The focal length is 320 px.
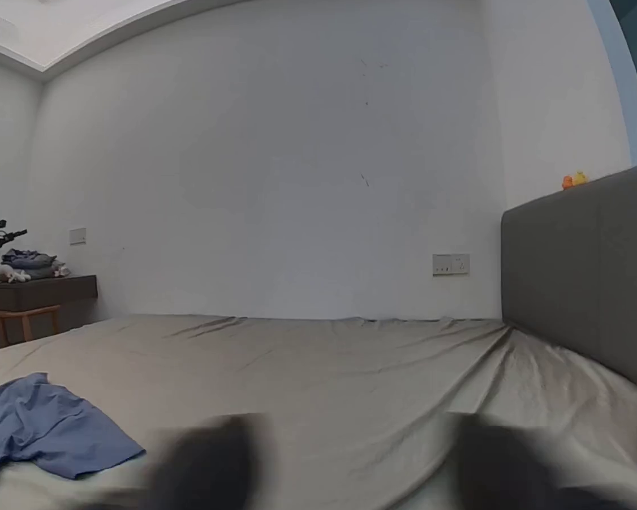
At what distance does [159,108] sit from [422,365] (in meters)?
1.86

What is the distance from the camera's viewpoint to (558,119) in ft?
2.71

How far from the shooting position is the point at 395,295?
1.42 meters

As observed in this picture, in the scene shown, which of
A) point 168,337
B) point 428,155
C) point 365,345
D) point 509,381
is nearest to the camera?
point 509,381

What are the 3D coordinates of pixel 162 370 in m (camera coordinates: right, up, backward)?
(-0.438, -0.306, -0.789)

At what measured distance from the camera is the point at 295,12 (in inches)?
59.23

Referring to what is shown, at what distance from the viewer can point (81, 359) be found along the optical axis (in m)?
0.84

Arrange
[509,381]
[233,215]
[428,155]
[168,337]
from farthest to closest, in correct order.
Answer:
[233,215] → [428,155] → [168,337] → [509,381]

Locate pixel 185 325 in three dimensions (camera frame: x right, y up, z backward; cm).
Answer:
(-60.9, -30.5, -136.3)

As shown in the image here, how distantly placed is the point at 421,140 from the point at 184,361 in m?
1.33

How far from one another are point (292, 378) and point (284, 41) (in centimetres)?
165.1

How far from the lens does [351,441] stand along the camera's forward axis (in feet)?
1.49

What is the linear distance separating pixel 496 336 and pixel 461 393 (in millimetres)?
531

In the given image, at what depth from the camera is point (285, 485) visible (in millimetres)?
350

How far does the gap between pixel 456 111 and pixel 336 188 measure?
0.70m

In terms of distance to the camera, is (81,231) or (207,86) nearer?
(207,86)

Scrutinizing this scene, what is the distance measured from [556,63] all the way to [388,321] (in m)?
1.23

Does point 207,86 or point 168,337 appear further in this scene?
point 207,86

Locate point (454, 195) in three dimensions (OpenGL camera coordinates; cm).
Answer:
(61.6, 28.5, -137.1)

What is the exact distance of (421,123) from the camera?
139.8 cm

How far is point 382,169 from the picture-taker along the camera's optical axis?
4.685 feet

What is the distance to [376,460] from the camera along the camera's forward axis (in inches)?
15.56

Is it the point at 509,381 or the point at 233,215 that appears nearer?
the point at 509,381
